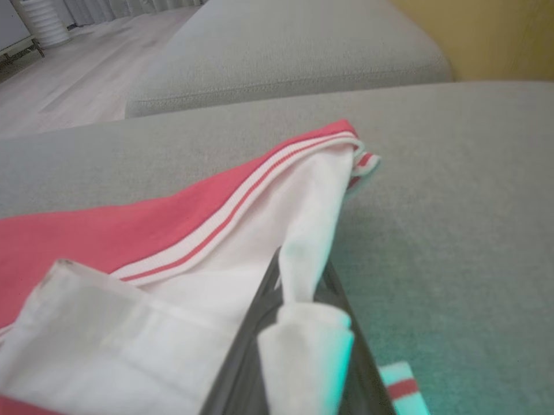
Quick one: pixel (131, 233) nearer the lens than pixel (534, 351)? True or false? false
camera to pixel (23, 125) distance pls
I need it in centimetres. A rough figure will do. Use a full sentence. The camera is separated from pixel (23, 125) by 140 centimetres.
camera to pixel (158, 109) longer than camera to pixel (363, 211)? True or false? true
